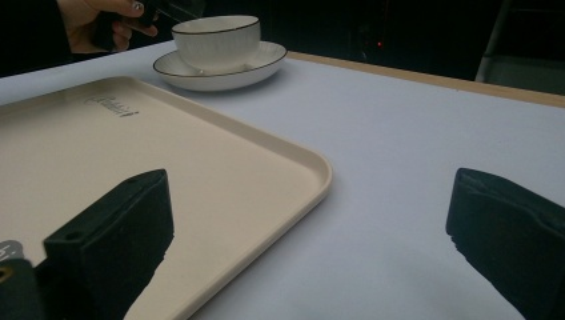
Operator: Verify: pixel (32, 92) has smaller depth from the camera than pixel (465, 299). Reply YES or NO.
Robot: NO
Operator: how far apart pixel (429, 192) and pixel (465, 299)
Answer in a sentence.
Robot: The distance from pixel (429, 192) to pixel (465, 299) is 7.5cm.
Operator: Distance from pixel (287, 270) to pixel (32, 92)? Answer in a sentence.
Robot: Going straight from pixel (32, 92) to pixel (287, 270) covers 44.9cm.
